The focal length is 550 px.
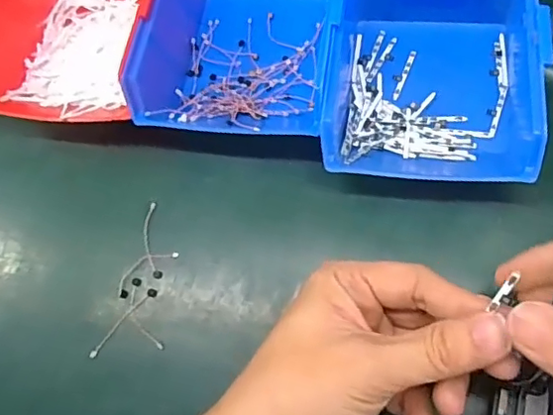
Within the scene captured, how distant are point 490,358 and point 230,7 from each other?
307 mm

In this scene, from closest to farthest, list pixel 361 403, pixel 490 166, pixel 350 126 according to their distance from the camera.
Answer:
pixel 361 403, pixel 490 166, pixel 350 126

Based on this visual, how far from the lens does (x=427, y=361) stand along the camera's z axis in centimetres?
22.7

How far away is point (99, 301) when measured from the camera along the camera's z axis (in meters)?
0.367

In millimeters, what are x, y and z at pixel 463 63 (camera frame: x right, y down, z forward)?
(128, -98, 357)

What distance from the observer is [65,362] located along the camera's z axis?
0.361m

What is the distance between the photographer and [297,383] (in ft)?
0.783

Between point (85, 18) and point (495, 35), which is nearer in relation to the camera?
point (495, 35)

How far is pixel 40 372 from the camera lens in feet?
1.195

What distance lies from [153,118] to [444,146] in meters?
0.187

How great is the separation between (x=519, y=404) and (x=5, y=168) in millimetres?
354

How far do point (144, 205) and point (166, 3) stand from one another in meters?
0.134

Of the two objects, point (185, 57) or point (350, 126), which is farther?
point (185, 57)

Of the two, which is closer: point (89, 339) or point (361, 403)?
point (361, 403)

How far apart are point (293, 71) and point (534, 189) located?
0.177m

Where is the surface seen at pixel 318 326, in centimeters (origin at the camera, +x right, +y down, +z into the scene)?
(1.9, 5.0, 24.7)

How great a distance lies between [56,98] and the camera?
388 millimetres

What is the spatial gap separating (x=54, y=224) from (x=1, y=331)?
68 mm

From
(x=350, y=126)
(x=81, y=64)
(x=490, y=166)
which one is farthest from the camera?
(x=81, y=64)

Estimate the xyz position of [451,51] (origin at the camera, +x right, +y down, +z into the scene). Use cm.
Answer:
(12.1, -10.8, 36.1)

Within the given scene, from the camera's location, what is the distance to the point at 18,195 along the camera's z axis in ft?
1.318

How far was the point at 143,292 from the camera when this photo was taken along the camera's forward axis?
36.6 cm

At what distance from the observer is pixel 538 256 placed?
22.0cm
